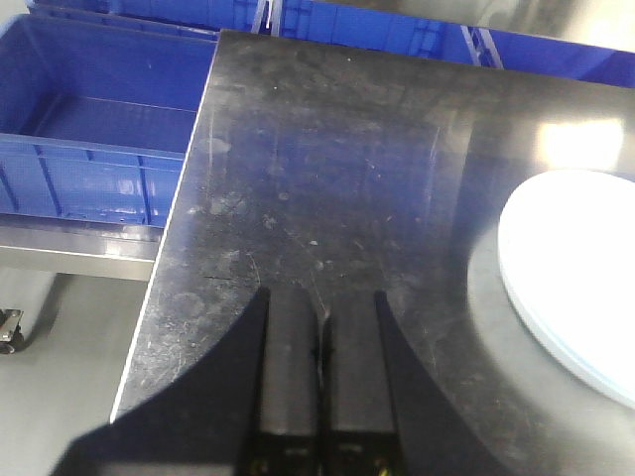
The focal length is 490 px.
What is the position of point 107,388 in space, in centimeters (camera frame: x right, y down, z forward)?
(-39.3, 34.8, 100.1)

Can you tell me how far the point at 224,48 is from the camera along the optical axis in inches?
18.14

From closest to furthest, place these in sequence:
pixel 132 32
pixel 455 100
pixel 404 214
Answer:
pixel 404 214 → pixel 455 100 → pixel 132 32

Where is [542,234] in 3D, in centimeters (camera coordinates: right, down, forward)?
(14.6, 1.2, 30.6)

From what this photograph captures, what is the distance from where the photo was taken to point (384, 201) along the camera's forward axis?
1.152ft

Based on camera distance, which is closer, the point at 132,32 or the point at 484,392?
the point at 484,392

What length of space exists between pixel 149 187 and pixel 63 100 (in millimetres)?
378

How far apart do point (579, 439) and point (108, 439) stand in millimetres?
266

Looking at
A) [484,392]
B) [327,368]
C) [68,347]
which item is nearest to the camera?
[327,368]

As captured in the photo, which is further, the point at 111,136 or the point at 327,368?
the point at 111,136

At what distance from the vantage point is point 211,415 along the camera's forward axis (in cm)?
7.1

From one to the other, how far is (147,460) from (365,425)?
32 millimetres

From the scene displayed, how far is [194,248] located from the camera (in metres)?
0.302

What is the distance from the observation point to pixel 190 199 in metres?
0.328

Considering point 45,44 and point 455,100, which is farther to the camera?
point 45,44

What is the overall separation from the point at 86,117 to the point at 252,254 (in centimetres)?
78.1

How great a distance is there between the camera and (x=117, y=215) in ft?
2.583

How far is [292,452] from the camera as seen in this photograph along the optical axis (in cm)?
7.8

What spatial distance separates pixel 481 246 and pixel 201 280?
18.7cm

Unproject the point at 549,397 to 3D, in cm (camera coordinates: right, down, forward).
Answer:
(13.2, 9.9, 26.9)

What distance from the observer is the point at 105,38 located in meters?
0.896

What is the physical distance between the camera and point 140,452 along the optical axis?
2.40 inches

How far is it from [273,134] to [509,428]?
0.826ft
